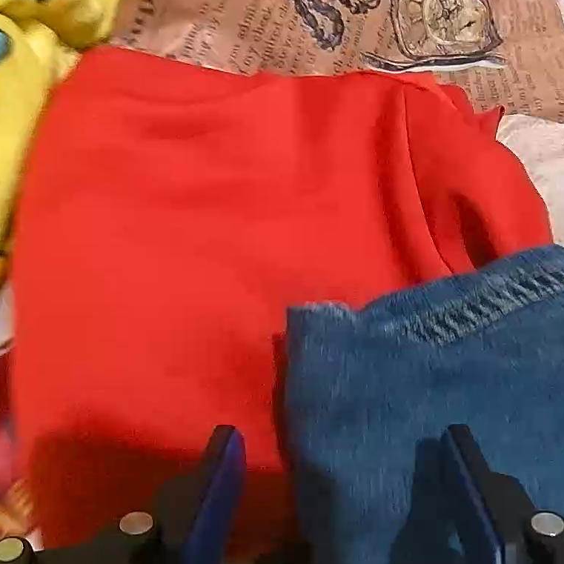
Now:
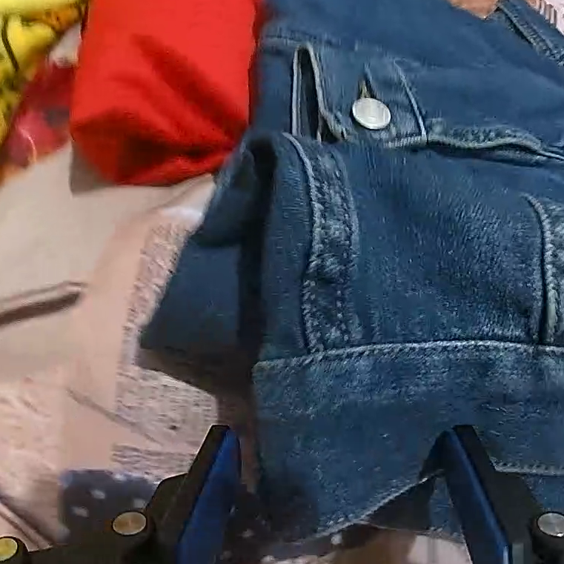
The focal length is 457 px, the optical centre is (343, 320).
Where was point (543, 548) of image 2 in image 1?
on the gripper
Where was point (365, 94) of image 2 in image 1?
hidden
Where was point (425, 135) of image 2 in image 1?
hidden
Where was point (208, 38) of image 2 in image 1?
[202, 387]
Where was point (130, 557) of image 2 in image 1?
on the gripper
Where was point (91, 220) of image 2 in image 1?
out of view
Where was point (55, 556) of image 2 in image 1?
on the gripper
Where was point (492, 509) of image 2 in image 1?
on the gripper
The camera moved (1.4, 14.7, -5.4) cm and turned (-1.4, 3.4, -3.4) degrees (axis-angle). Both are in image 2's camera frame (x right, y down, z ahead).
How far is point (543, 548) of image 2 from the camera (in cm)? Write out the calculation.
In image 1: it moves with the camera, so can't triangulate
Depth by eye ≈ 6.8 cm
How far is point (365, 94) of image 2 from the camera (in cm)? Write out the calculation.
In image 1: hidden, so can't triangulate
Depth by eye ≈ 17.4 cm
